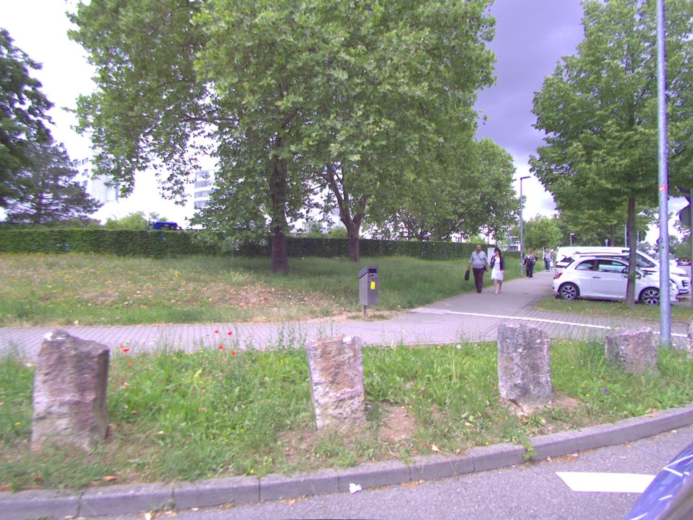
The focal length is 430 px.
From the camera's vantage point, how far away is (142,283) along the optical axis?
430 inches

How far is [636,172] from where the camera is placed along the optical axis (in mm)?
11907

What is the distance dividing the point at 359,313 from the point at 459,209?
28.5 metres

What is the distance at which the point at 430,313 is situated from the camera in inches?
416

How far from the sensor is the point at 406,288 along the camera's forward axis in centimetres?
1461

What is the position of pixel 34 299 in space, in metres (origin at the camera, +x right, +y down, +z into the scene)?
(-6.36, 0.78, 8.56)

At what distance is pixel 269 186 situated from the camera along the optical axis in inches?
716

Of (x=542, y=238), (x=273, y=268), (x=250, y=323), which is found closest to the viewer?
(x=250, y=323)

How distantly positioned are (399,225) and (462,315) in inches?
1553

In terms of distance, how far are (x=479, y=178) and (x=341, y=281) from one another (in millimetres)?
26542

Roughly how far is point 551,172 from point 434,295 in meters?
4.80

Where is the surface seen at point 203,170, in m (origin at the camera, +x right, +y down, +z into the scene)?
(-7.07, -4.23, 20.91)

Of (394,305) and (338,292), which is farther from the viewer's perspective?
(338,292)

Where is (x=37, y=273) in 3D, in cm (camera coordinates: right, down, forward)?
(-879, 37, 1196)

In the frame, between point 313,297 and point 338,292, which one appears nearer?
point 313,297

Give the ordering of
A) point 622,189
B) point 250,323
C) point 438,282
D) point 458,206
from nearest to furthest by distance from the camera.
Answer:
point 250,323 → point 622,189 → point 438,282 → point 458,206

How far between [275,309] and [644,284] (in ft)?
38.5

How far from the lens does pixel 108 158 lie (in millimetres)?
17633

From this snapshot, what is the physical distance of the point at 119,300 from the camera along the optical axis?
9.42 meters

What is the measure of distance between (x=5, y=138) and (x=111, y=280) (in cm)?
1965

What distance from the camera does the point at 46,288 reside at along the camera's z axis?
9261 mm

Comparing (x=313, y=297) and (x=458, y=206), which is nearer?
(x=313, y=297)

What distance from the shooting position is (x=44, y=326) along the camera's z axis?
729 cm
